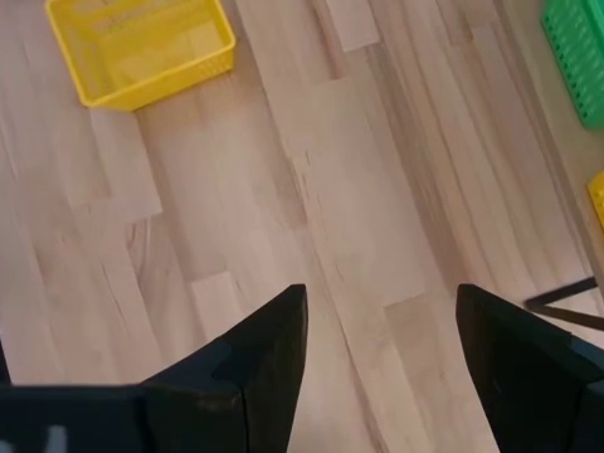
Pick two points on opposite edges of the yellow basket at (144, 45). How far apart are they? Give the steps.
Actual size ≈ 15.5 cm
Edge pixels: (64, 55), (233, 55)
Size in pixels = 233 - 64 = 169 px
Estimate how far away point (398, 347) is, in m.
0.412
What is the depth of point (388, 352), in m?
0.412
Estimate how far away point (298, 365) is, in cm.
9.1
